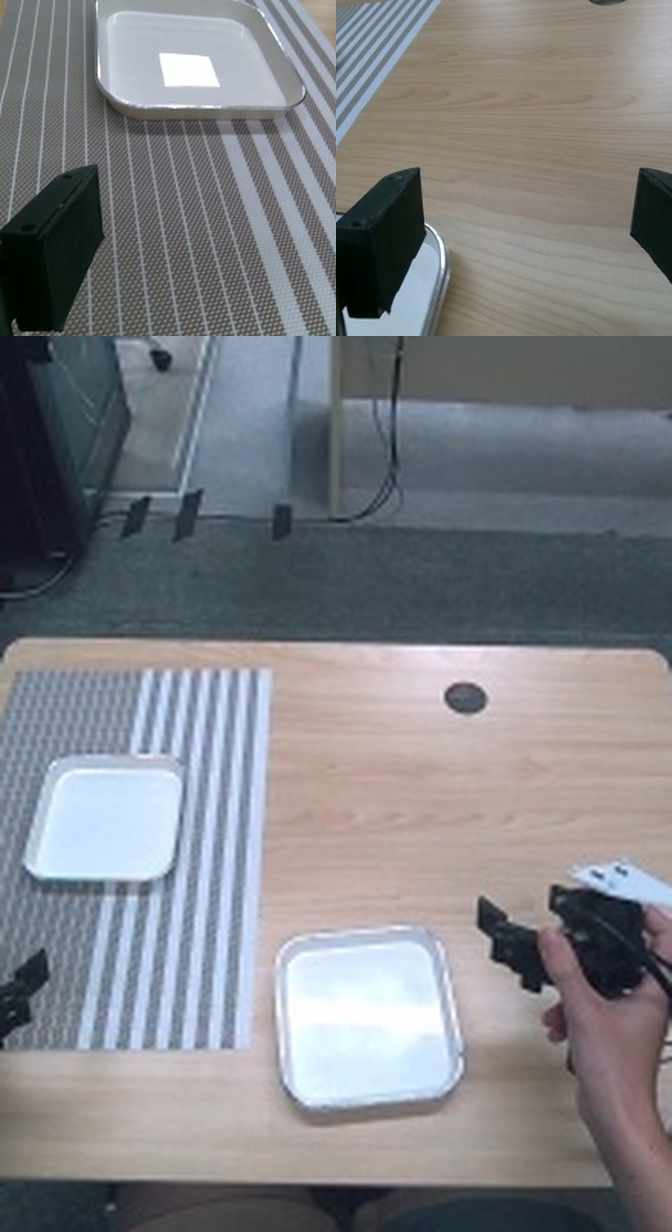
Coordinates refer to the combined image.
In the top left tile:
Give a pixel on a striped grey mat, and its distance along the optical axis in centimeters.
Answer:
[190,212], 18.6 centimeters

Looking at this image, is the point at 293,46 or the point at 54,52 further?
the point at 293,46

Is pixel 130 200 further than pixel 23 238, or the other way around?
pixel 130 200

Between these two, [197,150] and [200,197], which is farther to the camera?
[197,150]

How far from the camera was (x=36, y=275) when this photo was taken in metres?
0.066

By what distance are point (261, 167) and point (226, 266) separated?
74 mm

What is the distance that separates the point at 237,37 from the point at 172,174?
6.85 inches

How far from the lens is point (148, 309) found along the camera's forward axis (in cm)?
15.3

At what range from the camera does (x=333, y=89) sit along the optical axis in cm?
27.5

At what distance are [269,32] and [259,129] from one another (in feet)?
0.395

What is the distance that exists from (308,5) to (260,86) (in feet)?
0.597

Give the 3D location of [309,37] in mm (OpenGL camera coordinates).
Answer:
(143, 132, -323)

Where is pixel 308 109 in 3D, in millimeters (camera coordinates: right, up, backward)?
(111, 47, -255)

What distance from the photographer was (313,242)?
0.603 feet

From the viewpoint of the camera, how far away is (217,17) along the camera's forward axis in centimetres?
31.9

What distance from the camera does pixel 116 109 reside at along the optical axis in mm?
224

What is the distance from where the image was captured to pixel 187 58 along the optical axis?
0.273 metres

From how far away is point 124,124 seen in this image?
22.0 cm
